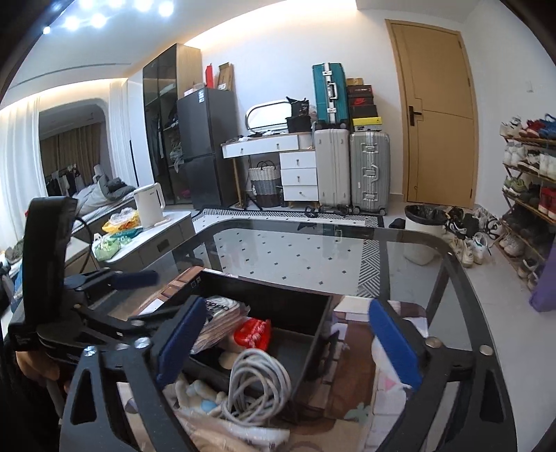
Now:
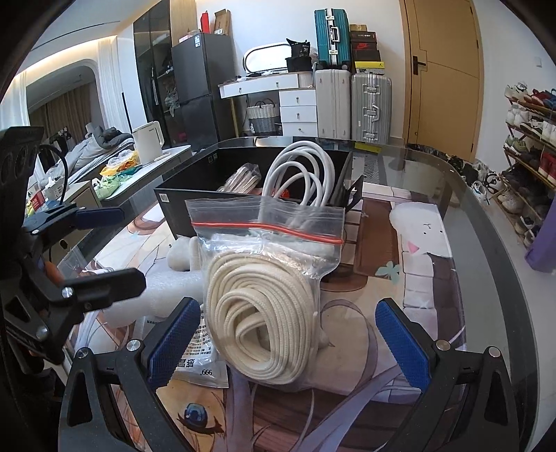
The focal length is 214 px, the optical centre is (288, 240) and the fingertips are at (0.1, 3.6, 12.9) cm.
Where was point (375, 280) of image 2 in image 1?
[342, 423]
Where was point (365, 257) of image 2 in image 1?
[338, 399]
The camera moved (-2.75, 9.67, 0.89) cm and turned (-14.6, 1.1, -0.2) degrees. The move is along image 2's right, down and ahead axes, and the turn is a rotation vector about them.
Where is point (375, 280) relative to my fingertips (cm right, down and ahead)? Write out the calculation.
In image 1: (342, 423)
Lens distortion: too large to triangulate
Depth ≈ 17.2 cm
Right of the camera ≈ 7.5 cm
Down from the camera ≈ 3.4 cm
Offset = (right, down, depth) - fingertips = (7.5, 3.4, 17.2) - (0.1, 3.6, 12.9) = (7.4, -0.2, 4.3) cm
Is that point where the fingertips would close? no
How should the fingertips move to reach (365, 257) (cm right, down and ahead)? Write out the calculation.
In image 1: (338, 399)
Lens distortion: too large to triangulate
Depth ≈ 19.3 cm
Right of the camera ≈ 7.3 cm
Down from the camera ≈ 1.6 cm
Offset = (right, down, depth) - fingertips = (7.3, 1.6, 19.3) - (0.1, 3.6, 12.9) = (7.2, -2.0, 6.4) cm
Is that point where the fingertips would close? no
